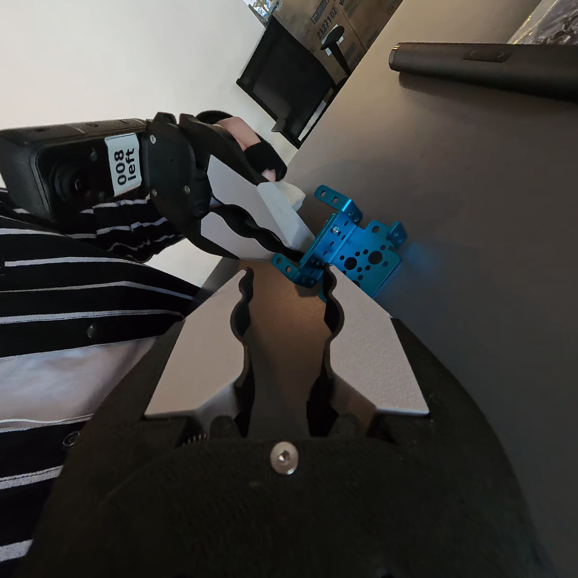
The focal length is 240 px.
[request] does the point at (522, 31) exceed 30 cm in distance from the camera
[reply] Nope.
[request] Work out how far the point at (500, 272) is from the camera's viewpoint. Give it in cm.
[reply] Looks like 10 cm.
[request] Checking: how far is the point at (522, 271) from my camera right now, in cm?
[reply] Estimated at 9 cm.
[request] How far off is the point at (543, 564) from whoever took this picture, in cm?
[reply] Roughly 7 cm from the viewpoint.
